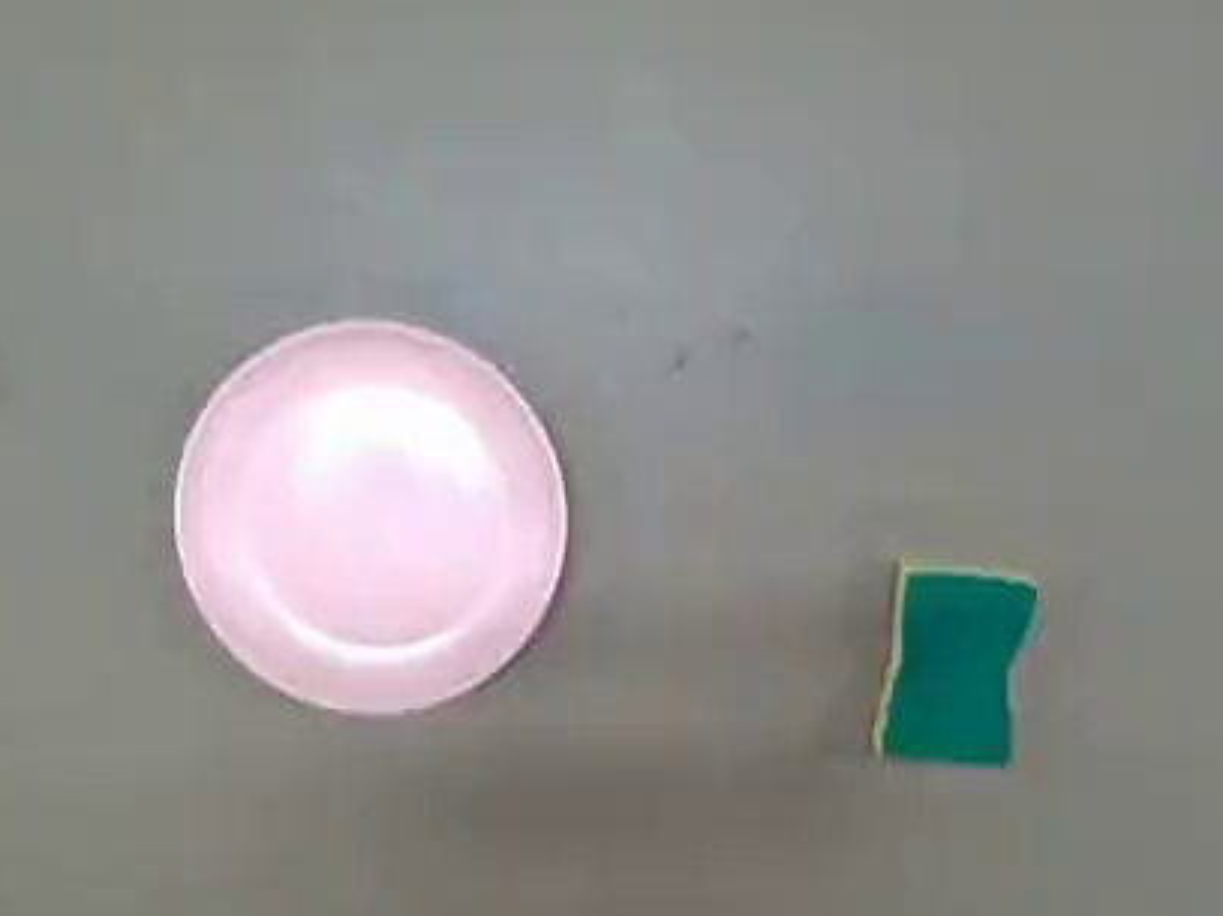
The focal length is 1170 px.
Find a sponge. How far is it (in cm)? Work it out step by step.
Pixel: (966, 623)
Edges: (941, 761), (969, 568)
Size in the image = sqrt((969 - 941)^2 + (761 - 568)^2) = 195 px
True size: about 10.5 cm
Distance from the camera = focal length * true size / size in the image = 1170 * 10.5 / 195 = 63.0 cm
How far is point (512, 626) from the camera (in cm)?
60.2
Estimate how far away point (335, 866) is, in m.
0.641
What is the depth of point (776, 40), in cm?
56.8
